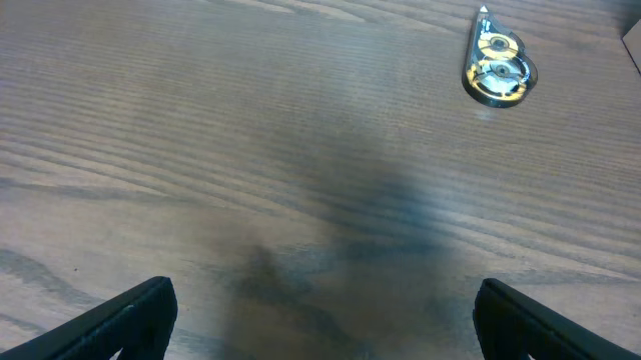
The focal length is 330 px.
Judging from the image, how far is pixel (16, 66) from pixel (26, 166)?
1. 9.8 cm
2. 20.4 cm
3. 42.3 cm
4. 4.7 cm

1

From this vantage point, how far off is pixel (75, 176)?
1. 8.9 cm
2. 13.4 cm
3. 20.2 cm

3

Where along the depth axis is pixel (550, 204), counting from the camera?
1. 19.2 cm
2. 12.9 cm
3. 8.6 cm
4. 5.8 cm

1

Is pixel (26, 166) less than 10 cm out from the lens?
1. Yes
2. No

2

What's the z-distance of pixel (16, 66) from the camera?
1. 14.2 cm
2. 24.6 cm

2

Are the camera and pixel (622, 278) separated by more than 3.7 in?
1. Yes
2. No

1

